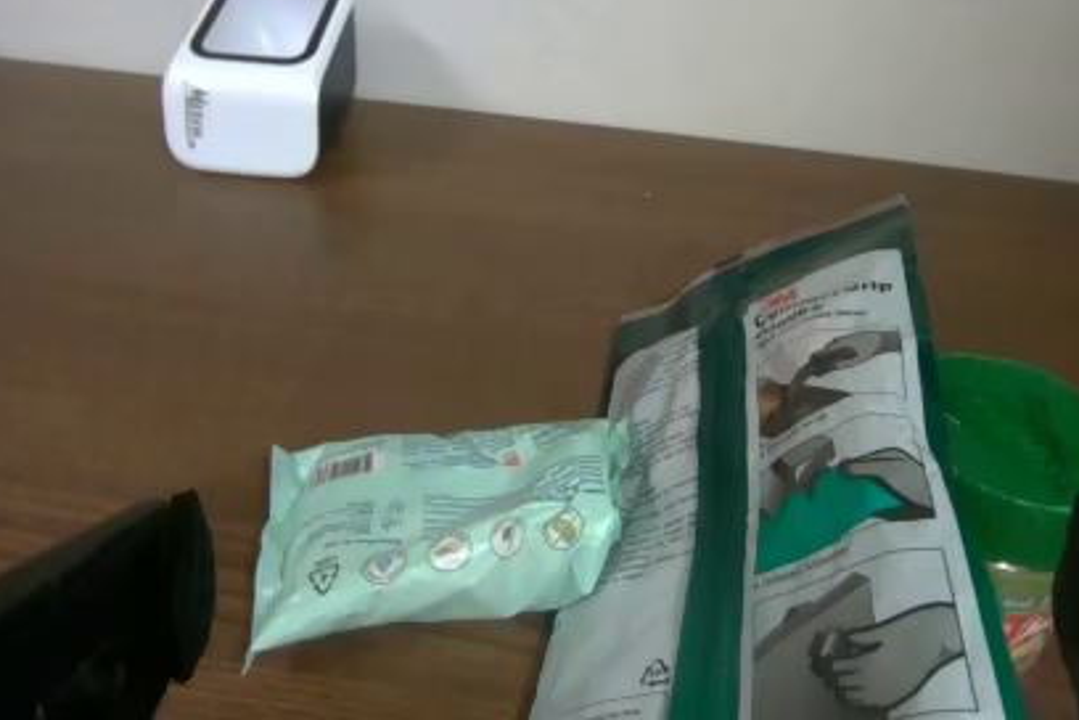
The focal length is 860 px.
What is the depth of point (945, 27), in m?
0.571
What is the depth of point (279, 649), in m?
0.257
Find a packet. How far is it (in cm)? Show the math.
Pixel: (429, 525)
Endpoints: (259, 557), (616, 517)
Size in pixels = √((616 - 259)² + (557 - 517)²) = 359 px
Physical size ≈ 11.4 cm
Depth = focal length · physical size / size in pixels = 860 · 11.4 / 359 = 27.3 cm
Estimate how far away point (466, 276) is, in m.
0.439
